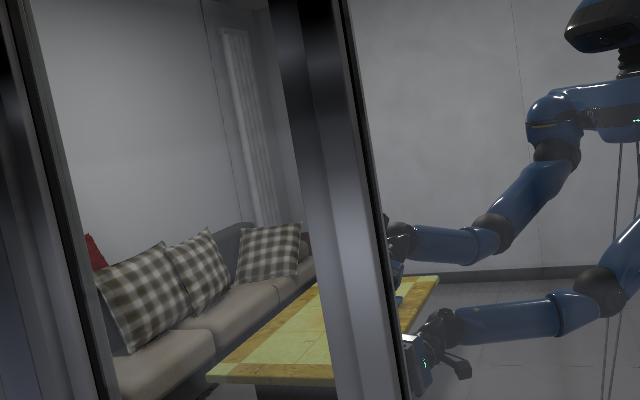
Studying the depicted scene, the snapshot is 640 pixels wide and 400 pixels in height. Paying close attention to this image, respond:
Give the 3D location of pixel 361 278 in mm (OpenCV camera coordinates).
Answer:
(57, 108, 794)

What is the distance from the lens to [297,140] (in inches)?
32.00

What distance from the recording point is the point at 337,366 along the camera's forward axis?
858 mm

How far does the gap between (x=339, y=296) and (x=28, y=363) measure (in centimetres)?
65.8

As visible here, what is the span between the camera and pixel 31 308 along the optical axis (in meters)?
1.06

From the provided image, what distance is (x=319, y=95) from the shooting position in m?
0.77

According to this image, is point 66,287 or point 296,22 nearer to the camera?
point 296,22

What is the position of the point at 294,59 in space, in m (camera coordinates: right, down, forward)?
(-0.035, -0.193, 0.791)

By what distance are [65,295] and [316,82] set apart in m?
0.63

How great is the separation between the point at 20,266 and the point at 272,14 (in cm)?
66.3

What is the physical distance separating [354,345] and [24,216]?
647mm

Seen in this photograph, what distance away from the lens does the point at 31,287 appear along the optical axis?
104.9cm

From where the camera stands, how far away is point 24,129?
1.01m

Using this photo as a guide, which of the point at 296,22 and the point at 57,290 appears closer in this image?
the point at 296,22

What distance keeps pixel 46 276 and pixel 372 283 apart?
0.63 meters

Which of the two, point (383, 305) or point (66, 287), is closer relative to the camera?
point (383, 305)

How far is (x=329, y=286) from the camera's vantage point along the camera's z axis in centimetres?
83.8

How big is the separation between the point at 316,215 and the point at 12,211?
58.3cm

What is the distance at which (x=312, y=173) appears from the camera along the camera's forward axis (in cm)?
81.4

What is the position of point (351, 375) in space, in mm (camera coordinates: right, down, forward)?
(47, 260, 852)

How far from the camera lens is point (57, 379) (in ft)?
3.52
